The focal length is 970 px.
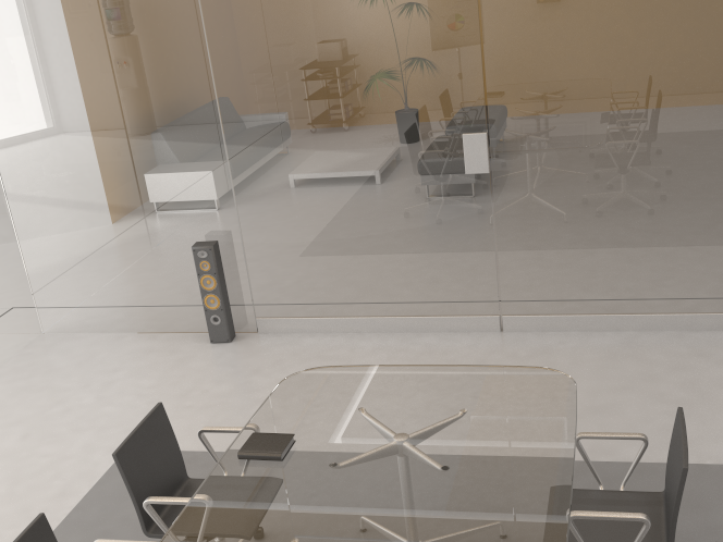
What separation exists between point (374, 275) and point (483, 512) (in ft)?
10.8

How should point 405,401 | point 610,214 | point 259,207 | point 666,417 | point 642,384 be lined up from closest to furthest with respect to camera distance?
point 405,401
point 666,417
point 642,384
point 610,214
point 259,207

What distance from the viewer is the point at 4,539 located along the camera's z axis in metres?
4.73

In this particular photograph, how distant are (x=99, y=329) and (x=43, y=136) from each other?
143cm

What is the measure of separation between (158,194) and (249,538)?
12.4 ft

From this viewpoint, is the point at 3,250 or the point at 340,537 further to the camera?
the point at 3,250

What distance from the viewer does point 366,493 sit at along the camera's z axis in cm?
340

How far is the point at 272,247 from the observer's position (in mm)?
6510

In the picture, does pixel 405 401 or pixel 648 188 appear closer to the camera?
pixel 405 401

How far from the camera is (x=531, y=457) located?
348cm

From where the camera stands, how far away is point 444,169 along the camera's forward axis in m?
6.01

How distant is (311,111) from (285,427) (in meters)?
2.71

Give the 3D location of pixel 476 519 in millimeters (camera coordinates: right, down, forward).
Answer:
(382, 829, 3168)

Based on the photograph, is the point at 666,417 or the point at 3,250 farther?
the point at 3,250

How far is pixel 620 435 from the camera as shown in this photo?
12.1 feet

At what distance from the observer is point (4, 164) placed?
681cm

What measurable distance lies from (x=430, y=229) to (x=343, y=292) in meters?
0.77

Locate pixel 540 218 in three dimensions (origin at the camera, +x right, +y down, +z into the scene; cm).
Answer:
(111, -33, 597)

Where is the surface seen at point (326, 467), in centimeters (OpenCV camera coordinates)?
(-13, 74, 360)

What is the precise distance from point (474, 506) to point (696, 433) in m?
2.08

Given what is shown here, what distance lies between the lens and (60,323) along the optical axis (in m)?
7.19

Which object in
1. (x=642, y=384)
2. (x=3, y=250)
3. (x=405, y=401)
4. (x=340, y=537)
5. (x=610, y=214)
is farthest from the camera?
(x=3, y=250)

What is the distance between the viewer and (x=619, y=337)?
6001 mm
